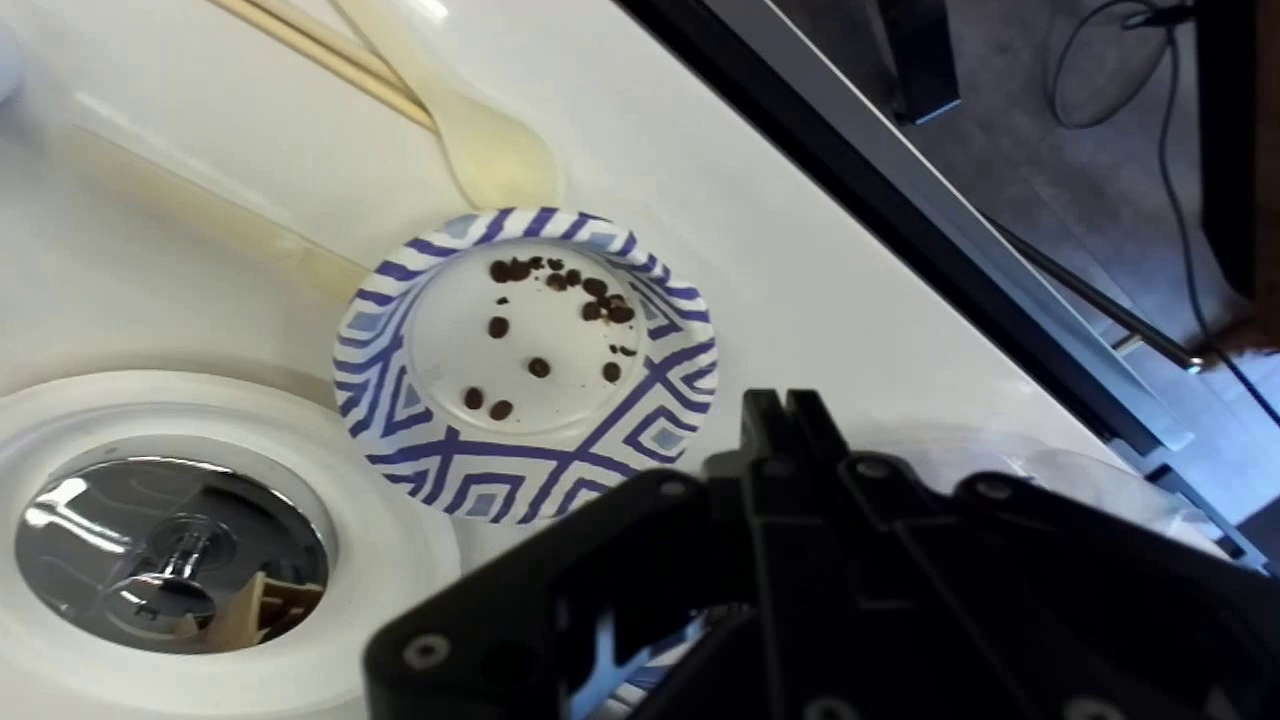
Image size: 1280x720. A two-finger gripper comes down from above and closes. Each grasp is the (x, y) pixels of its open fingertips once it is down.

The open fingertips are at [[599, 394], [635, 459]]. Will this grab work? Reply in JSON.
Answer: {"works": true}

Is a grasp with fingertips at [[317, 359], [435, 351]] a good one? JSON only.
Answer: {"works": true}

